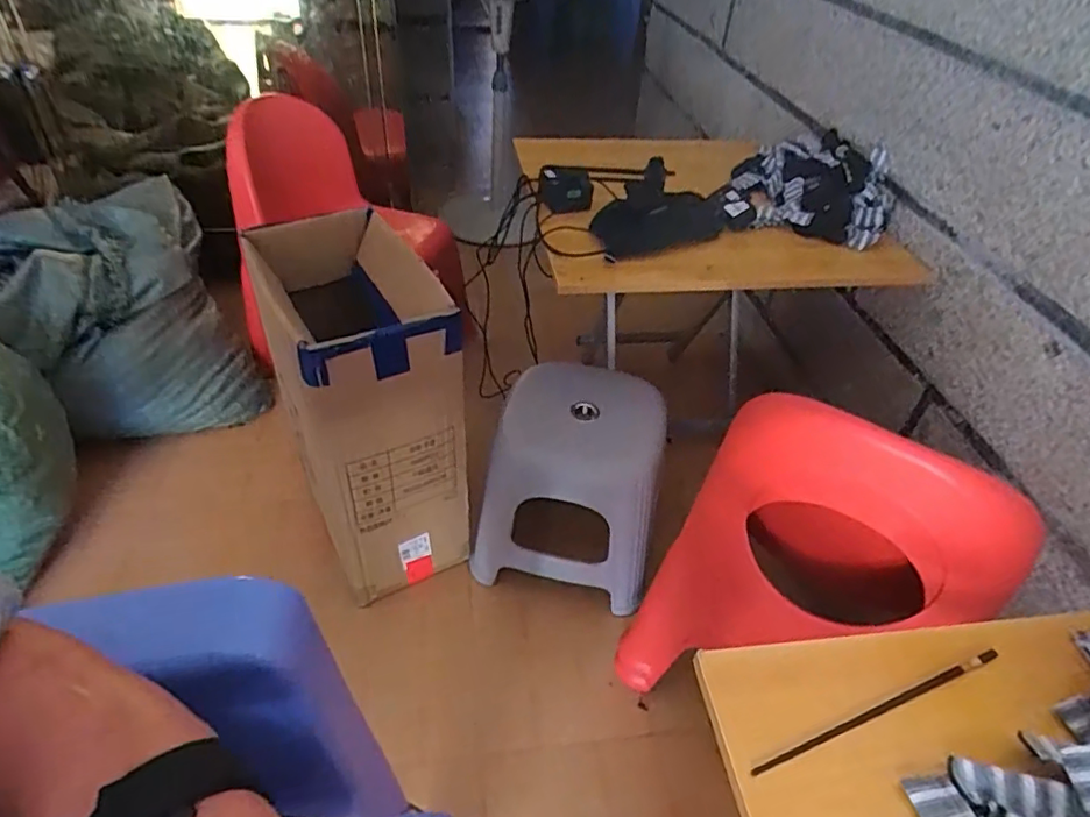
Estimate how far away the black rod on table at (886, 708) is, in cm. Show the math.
Opposite edges: (750, 772), (997, 651)
Physical size: about 20.2 cm
Size in pixels = sqrt((997 - 750)^2 + (772 - 651)^2) = 275 px
Focal length: about 650 px
Depth = focal length * physical size / size in pixels = 650 * 20.2 / 275 = 47.7 cm
